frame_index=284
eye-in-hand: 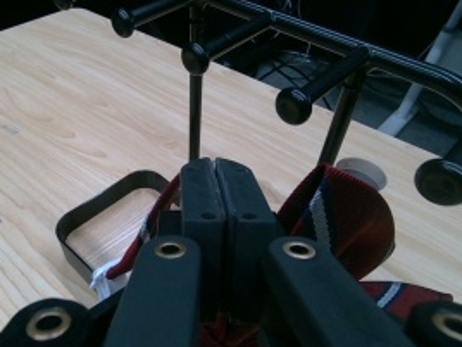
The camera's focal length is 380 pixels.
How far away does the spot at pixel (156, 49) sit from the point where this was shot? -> 0.544 m
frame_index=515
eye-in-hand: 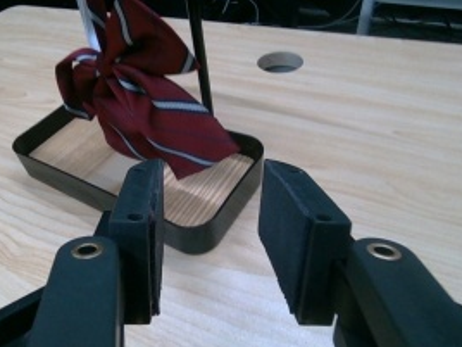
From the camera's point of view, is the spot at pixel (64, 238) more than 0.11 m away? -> yes
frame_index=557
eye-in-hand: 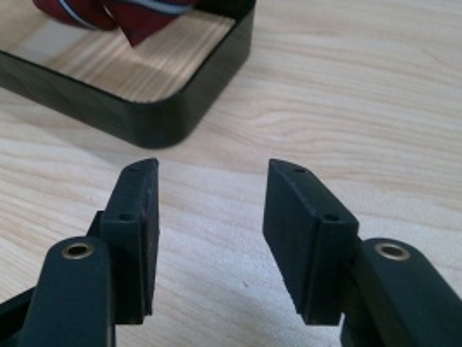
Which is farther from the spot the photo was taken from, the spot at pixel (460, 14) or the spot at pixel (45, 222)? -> the spot at pixel (460, 14)
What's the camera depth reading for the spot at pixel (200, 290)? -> 0.135 m
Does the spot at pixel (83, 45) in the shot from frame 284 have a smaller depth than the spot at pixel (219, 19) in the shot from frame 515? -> yes
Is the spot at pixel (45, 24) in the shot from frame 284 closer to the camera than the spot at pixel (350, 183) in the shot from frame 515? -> no
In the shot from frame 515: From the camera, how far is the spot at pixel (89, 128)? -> 0.342 m
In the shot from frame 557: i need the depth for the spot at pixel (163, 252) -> 0.143 m
